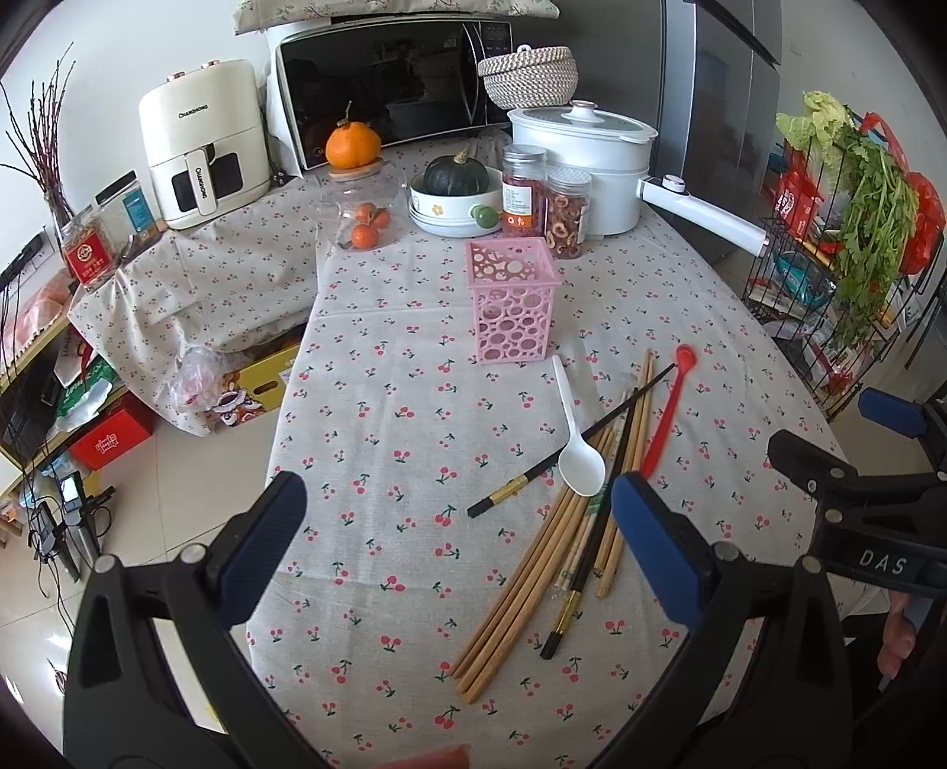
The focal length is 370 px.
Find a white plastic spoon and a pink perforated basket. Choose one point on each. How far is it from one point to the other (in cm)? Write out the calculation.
White plastic spoon: at (580, 463), depth ≈ 26.8 cm
Pink perforated basket: at (524, 289), depth ≈ 29.0 cm
Difference in the image plane ≈ 14.5 cm
Depth difference = 29.0 - 26.8 = 2.2 cm
Distance = √(difference in the image plane² + depth difference²) = √(14.5² + 2.2²) = 14.7 cm
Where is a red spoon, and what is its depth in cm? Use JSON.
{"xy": [685, 354], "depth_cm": 33.9}
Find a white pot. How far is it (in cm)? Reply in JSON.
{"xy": [609, 145], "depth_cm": 37.7}
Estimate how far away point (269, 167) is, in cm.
54.2
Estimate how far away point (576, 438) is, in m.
0.28
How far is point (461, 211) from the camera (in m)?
0.47
